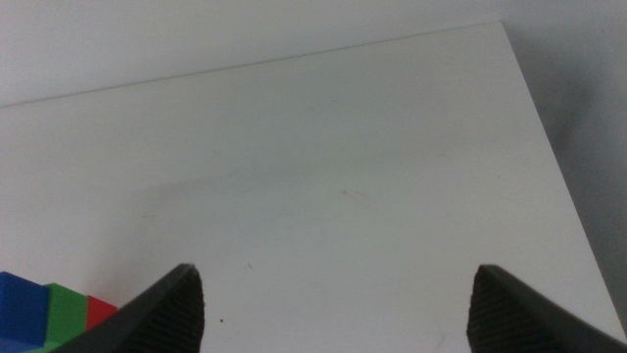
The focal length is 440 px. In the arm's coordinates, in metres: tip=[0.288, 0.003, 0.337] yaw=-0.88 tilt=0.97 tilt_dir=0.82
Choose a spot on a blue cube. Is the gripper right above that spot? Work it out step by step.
Blue cube: at (20, 309)
Spot straight below the gripper: below the image
Gap right in the image ≈ -0.274 m
Gap up in the image ≈ 0.071 m
Image right, in the arm's axes = (cos(yaw), sin(yaw)) = (cos(-0.88), sin(-0.88)) = (0.637, -0.771)
Image up, in the arm's axes = (-sin(yaw), cos(yaw)) = (0.771, 0.637)
Move = gap right × image right + gap up × image up = -0.274 × (0.637, -0.771) + 0.071 × (0.771, 0.637) = (-0.120, 0.256) m
Target = tip + move = (0.288, 0.003) + (-0.120, 0.256) = (0.168, 0.259) m
Length of the move = √((-0.120)² + 0.256²) = 0.283 m
Lined up (within 0.02 m)? 0.283 ≥ 0.02, so no
